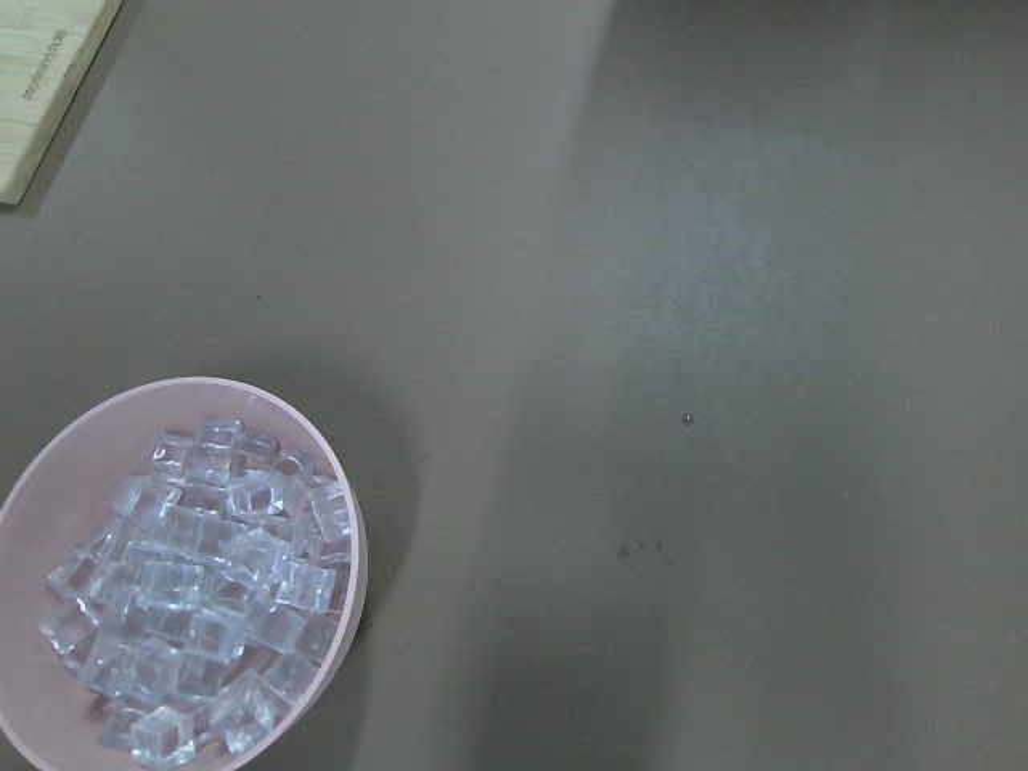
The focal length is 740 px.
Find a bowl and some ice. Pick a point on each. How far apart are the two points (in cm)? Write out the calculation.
Bowl: pixel (58, 498), depth ≈ 40.6 cm
Ice: pixel (163, 734), depth ≈ 36.5 cm
Gap across the image ≈ 13.4 cm
Depth gap = 40.6 − 36.5 = 4.1 cm
Distance = √(gap across the image² + depth gap²) = √(13.4² + 4.1²) = 14.0 cm
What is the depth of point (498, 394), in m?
0.471
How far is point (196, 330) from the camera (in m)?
0.518
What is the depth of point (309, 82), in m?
0.579
